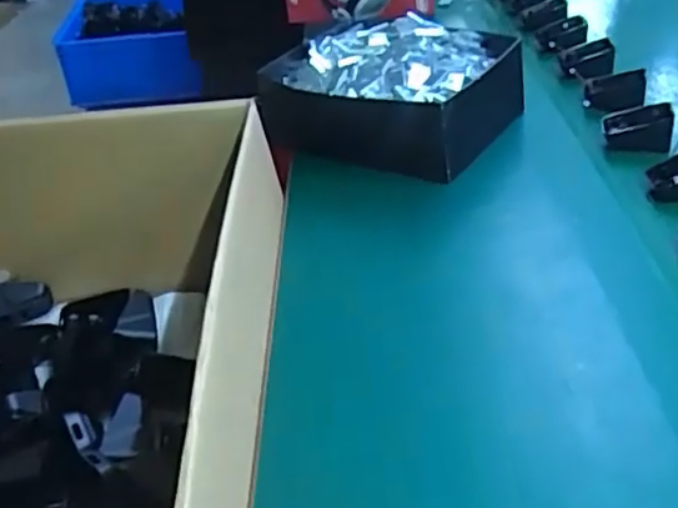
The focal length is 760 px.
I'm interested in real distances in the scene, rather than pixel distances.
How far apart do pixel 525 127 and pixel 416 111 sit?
0.183 metres

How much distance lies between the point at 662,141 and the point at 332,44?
35.9 cm

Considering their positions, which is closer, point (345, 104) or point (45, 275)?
point (345, 104)

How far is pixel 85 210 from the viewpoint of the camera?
2.600 feet

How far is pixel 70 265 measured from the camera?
836mm

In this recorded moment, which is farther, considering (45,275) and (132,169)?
(45,275)

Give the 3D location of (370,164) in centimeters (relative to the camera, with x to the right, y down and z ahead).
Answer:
(3.1, -9.1, 75.5)

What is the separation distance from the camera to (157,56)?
5.897ft

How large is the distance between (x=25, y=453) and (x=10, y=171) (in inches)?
11.40

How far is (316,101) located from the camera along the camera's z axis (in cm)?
73.9

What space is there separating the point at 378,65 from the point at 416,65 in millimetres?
40

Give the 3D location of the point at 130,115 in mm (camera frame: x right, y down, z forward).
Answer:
(-196, -132, 716)

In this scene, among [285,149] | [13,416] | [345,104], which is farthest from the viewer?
[285,149]

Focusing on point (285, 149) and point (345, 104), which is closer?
point (345, 104)

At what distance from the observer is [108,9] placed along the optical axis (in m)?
2.115

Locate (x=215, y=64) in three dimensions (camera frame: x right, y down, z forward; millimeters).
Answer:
(-289, -446, 1759)

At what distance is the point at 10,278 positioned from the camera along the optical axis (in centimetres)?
83.3

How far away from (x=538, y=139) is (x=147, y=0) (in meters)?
1.673

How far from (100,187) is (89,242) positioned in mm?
75

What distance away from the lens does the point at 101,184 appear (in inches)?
30.30

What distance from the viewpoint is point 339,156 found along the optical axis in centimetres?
76.9

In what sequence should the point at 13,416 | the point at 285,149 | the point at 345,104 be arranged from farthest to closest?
the point at 285,149 → the point at 345,104 → the point at 13,416

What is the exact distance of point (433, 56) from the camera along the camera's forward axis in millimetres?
797
